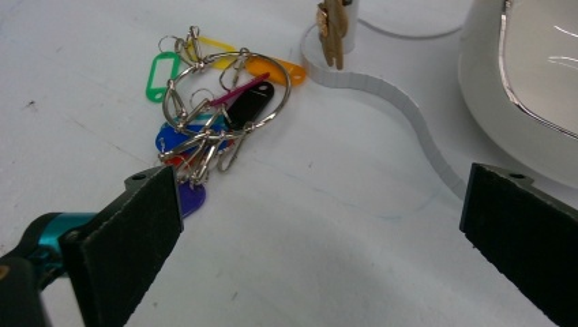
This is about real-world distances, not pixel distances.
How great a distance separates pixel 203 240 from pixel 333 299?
8.1 cm

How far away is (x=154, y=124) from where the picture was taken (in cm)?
21.4

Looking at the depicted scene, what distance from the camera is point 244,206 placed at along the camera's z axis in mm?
183

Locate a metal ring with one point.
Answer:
(216, 119)

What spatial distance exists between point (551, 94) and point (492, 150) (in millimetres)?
50

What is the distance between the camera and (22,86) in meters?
0.242

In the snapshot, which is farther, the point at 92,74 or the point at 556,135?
the point at 92,74

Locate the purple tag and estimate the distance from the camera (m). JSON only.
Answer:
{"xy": [191, 198], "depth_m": 0.184}

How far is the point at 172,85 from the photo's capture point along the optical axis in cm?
21.3

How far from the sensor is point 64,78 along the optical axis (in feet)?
0.792

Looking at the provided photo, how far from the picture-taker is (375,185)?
0.182 m

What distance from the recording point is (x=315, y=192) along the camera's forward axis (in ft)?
0.601

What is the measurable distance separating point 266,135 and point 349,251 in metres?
0.092

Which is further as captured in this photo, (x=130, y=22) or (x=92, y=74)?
(x=130, y=22)

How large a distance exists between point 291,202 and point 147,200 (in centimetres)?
11.4

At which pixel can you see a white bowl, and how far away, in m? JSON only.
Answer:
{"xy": [525, 82], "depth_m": 0.174}

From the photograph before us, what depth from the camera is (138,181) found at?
0.078 m

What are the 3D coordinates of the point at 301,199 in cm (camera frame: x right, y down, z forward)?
(0.8, 2.2, 18.2)

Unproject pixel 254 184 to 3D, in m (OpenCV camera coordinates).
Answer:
(-0.022, 0.014, 0.188)
